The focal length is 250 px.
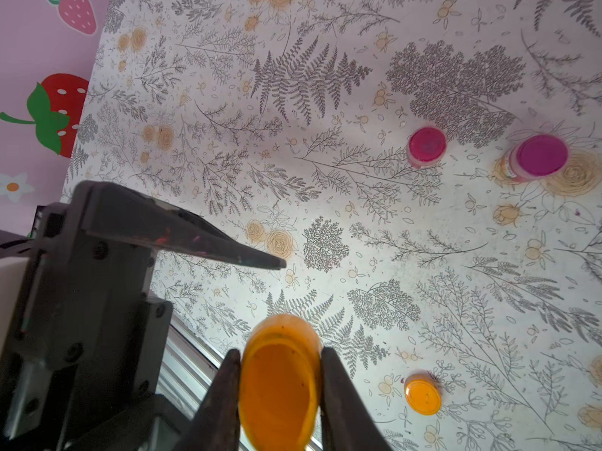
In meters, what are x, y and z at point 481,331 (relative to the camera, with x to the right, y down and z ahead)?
(0.176, 0.098, 0.268)

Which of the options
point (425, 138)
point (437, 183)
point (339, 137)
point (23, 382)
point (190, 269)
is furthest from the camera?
point (190, 269)

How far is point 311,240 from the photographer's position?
322 mm

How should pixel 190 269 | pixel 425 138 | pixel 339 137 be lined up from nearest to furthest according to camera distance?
1. pixel 425 138
2. pixel 339 137
3. pixel 190 269

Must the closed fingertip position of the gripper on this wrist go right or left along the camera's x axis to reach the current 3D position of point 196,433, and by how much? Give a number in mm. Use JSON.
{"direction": "left", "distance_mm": 17}

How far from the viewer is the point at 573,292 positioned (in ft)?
0.809

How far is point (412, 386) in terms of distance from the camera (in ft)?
0.914

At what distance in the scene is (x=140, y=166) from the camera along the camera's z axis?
1.383ft

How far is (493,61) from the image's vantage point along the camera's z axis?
262mm

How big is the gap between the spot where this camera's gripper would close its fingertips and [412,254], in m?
0.229

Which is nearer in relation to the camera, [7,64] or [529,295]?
[529,295]

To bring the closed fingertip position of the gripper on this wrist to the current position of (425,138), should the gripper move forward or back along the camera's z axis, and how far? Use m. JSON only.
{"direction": "forward", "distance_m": 0.153}

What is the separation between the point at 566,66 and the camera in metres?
0.246

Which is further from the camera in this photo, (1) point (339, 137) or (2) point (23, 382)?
(1) point (339, 137)

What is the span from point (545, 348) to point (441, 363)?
8.7 centimetres

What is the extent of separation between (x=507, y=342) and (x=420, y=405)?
102 mm

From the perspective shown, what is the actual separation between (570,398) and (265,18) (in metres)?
0.506

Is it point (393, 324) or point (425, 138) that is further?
point (393, 324)

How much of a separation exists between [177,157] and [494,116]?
41.1cm

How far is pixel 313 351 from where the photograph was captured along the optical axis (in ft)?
0.293

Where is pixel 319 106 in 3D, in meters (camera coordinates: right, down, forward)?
(0.022, -0.138, 0.315)

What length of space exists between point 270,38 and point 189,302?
380 millimetres

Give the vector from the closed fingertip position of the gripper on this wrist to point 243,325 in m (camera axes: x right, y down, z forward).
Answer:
(-0.076, 0.084, 0.261)

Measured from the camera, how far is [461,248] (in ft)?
0.892

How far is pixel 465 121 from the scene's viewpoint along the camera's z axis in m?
0.270

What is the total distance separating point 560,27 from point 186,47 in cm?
45.0

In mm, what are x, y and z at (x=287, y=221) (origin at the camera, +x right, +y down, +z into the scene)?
(-20, -6, 332)
